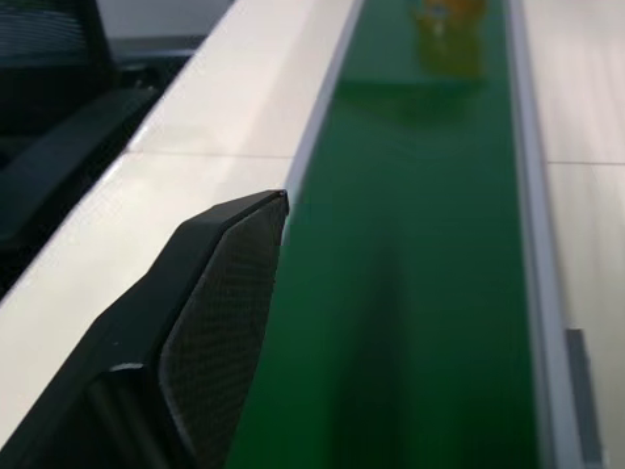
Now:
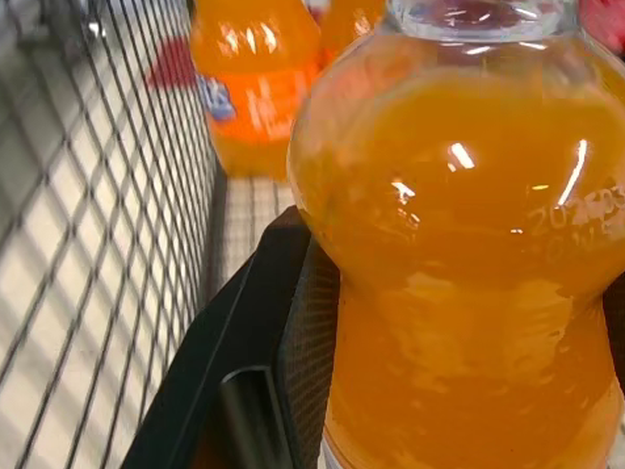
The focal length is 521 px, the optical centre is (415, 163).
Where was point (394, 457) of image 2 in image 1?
out of view
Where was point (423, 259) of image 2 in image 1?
out of view
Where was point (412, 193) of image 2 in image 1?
out of view
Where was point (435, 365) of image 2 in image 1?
out of view
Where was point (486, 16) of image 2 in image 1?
out of view
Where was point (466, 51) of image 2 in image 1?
out of view
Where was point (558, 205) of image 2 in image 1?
out of view
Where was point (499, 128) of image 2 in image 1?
out of view
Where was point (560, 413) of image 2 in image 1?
out of view
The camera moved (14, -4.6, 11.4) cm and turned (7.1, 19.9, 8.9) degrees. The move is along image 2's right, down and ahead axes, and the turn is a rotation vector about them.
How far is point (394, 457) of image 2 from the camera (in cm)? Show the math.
Same point in image 1: out of view, so can't triangulate
Depth by eye ≈ 9.3 cm
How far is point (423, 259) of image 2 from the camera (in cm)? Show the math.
Same point in image 1: out of view, so can't triangulate
Depth by eye ≈ 6.6 cm
